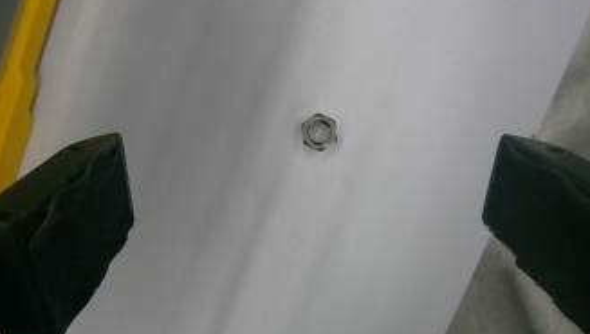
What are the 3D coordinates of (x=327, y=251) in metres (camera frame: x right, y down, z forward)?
(0.021, 0.056, 0.262)

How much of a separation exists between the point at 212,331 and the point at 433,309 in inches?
5.95

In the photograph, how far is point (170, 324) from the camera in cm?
26.4

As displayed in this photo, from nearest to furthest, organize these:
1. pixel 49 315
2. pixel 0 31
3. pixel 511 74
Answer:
pixel 49 315 < pixel 0 31 < pixel 511 74

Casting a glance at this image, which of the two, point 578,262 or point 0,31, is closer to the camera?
point 578,262

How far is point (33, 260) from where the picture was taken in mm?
60

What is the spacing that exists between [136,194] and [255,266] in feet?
0.30

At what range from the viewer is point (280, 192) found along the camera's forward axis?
25.8 cm

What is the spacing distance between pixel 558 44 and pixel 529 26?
0.02 m

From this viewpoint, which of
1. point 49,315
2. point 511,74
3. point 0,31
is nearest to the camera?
point 49,315

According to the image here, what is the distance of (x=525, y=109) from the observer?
25.3cm

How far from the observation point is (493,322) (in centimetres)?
26.9

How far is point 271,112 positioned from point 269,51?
0.04 metres

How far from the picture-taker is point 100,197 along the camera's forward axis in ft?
0.26

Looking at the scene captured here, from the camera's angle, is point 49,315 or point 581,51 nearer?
point 49,315

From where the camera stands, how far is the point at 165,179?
0.26 meters

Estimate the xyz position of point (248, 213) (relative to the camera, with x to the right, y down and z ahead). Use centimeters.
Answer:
(-3.1, 3.1, 25.9)

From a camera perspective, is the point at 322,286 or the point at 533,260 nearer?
the point at 533,260

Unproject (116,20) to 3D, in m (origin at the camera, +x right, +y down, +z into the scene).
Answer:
(-0.115, -0.094, 0.246)

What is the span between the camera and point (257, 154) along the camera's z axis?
0.26 meters

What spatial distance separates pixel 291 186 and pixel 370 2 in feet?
0.42

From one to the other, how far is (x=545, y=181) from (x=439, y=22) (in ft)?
0.66

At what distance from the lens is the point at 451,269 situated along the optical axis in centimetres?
26.4
